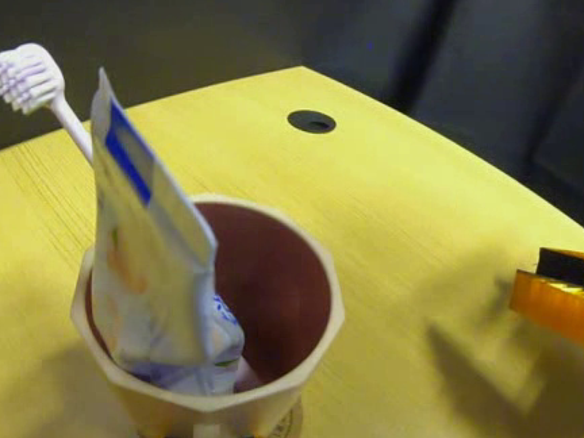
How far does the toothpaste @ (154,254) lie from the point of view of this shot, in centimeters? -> It's roughly 9.1 cm from the lens.
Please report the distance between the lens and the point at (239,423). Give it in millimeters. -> 115 mm, roughly.
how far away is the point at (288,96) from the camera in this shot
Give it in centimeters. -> It's 51.4 cm away.
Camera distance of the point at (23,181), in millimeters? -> Approximately 321 mm.
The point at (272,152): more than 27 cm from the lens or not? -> yes
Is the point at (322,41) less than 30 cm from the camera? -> no
